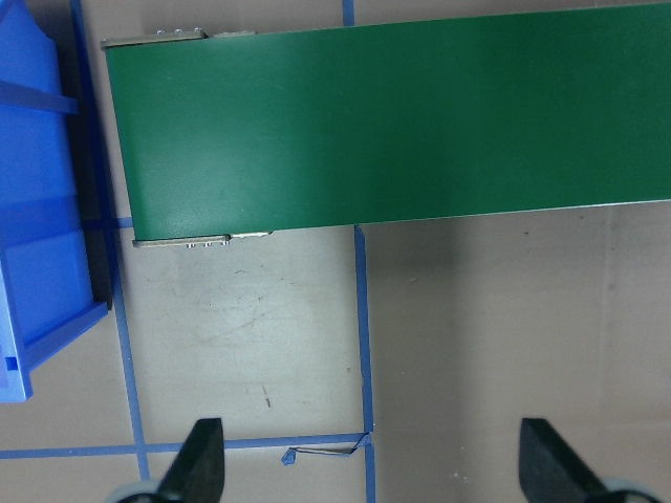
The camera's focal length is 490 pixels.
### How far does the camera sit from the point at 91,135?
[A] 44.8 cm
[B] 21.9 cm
[A]

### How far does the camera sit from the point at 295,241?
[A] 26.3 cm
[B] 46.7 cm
[B]

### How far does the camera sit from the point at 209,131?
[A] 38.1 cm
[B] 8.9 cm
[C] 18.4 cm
[A]

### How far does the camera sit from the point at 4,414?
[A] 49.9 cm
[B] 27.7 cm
[A]

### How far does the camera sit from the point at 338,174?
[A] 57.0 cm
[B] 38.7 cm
[B]

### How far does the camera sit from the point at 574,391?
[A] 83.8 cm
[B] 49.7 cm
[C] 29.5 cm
[B]

